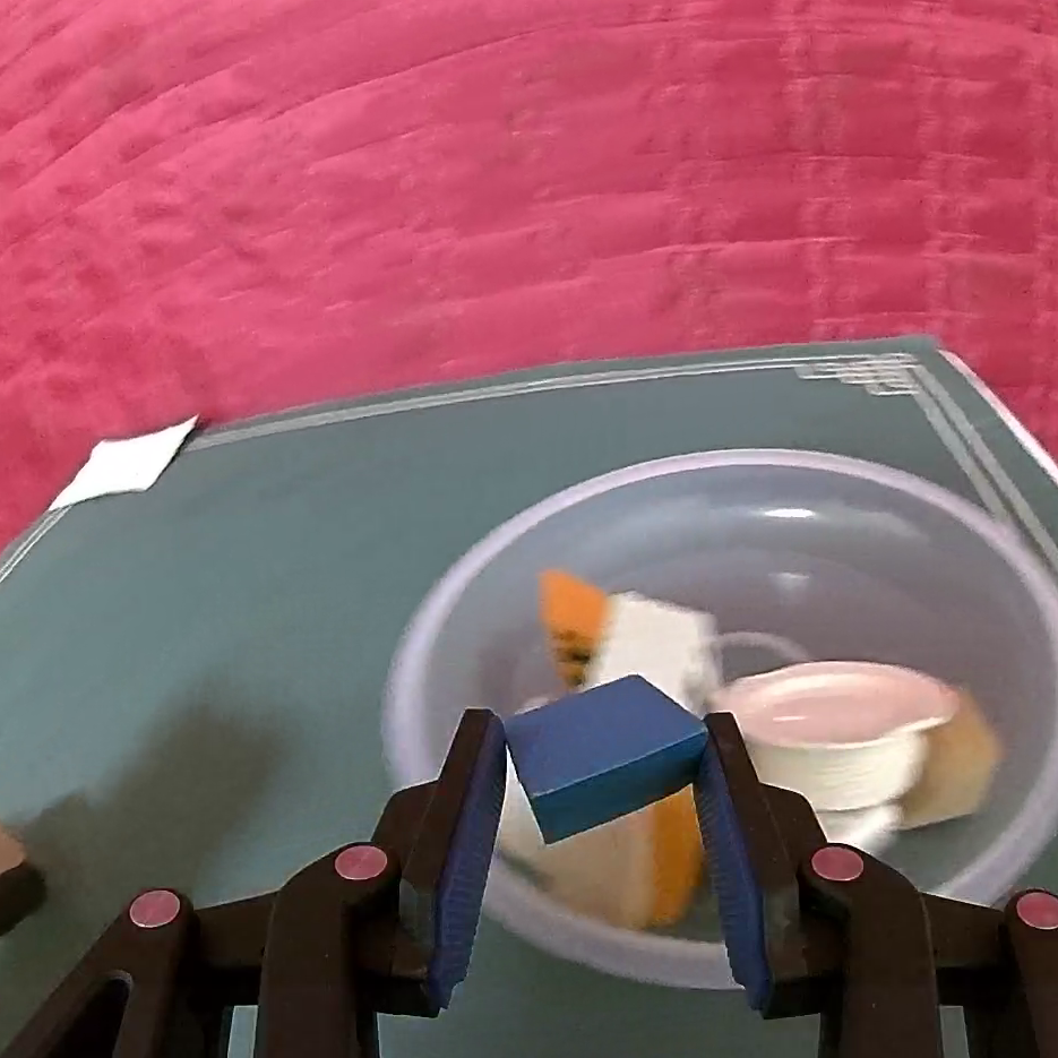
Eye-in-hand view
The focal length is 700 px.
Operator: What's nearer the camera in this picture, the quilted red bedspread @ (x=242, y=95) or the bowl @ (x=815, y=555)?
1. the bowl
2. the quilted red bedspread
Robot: 1
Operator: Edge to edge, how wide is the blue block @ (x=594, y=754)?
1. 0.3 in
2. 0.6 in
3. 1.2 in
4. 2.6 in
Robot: 3
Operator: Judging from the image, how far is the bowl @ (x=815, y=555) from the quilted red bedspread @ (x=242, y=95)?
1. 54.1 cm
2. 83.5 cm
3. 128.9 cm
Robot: 1
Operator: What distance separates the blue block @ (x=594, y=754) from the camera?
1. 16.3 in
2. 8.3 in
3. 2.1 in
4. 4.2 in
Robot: 4
